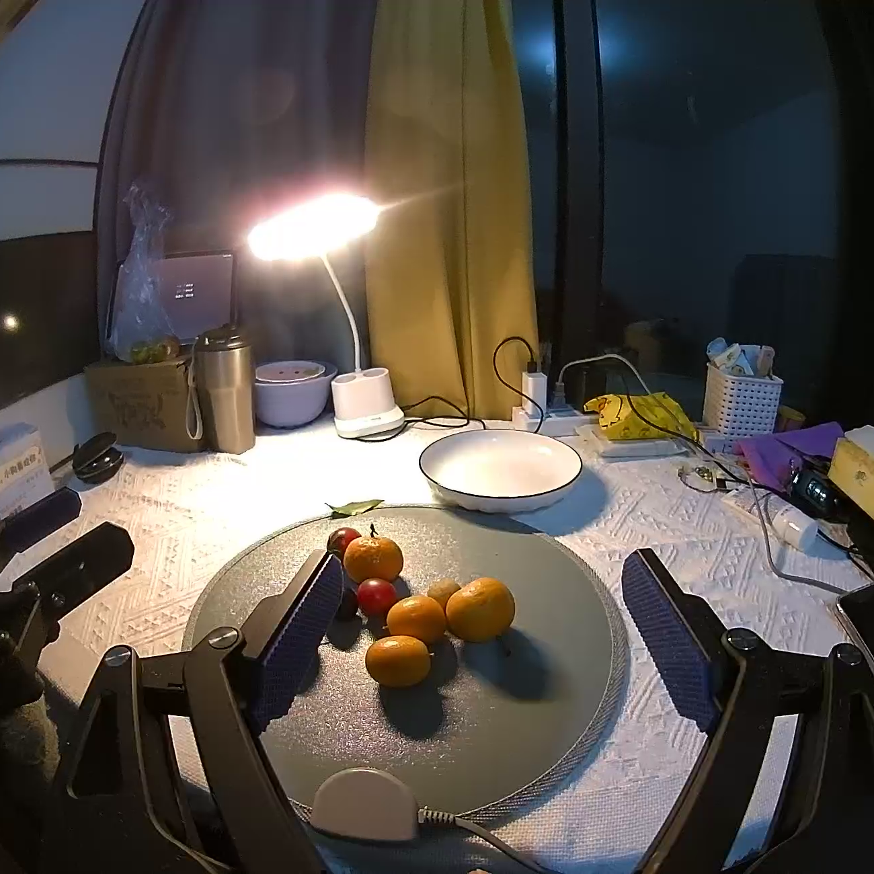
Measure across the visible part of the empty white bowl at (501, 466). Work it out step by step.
True size ≈ 17.3 cm
Edge pixels: (421, 471), (582, 471)
Apparent size = 582 − 421 = 161 px
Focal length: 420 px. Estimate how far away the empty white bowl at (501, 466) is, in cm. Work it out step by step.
Depth = focal length × true size / apparent size = 420 × 17.3 / 161 = 45.1 cm
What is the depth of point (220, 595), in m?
0.26
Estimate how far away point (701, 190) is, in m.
0.57
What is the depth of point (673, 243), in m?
0.60
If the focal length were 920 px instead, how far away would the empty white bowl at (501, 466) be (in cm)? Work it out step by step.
Depth = focal length × true size / apparent size = 920 × 17.3 / 161 = 98.9 cm
